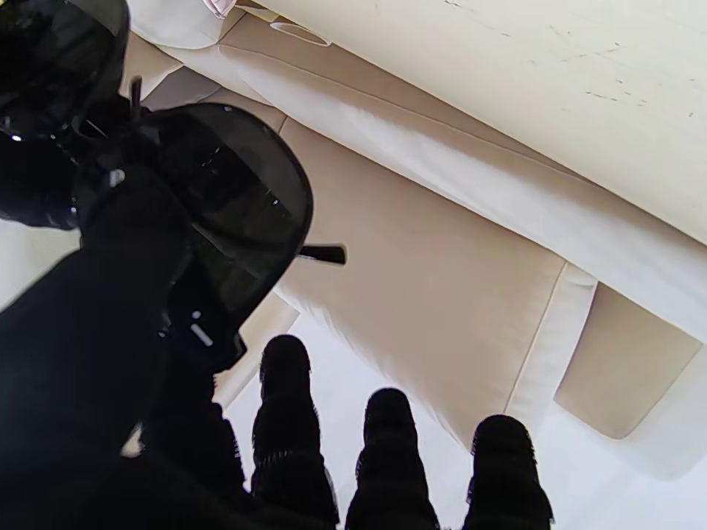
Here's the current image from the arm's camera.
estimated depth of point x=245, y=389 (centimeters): 53.8
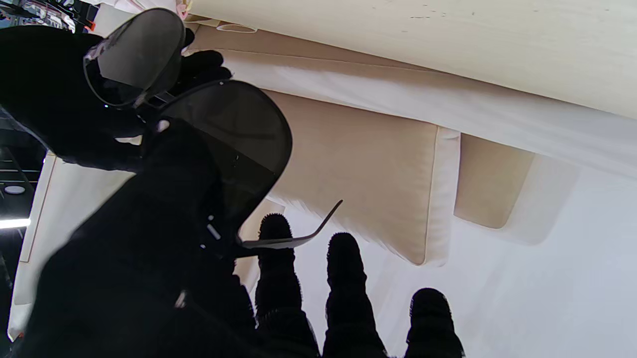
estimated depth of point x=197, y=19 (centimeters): 70.8
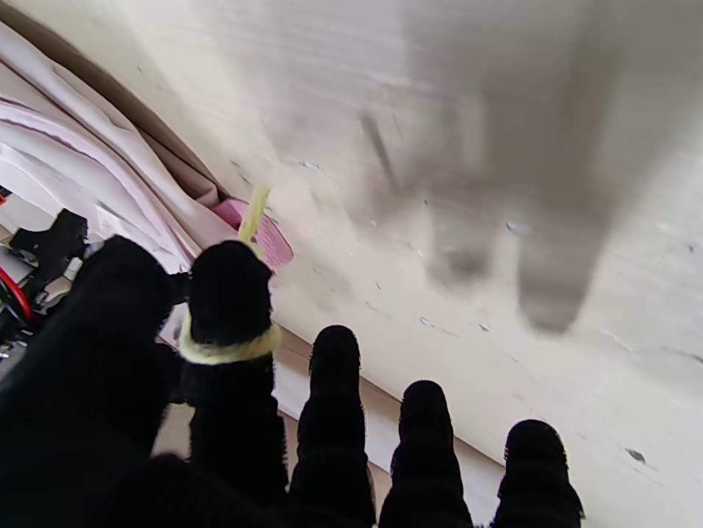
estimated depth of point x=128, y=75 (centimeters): 21.3
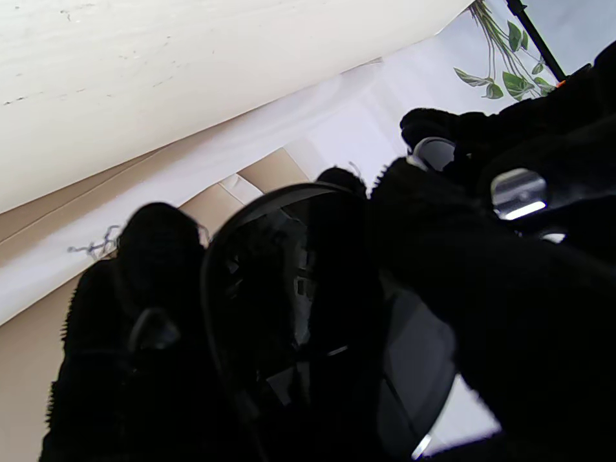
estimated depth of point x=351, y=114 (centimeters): 62.8
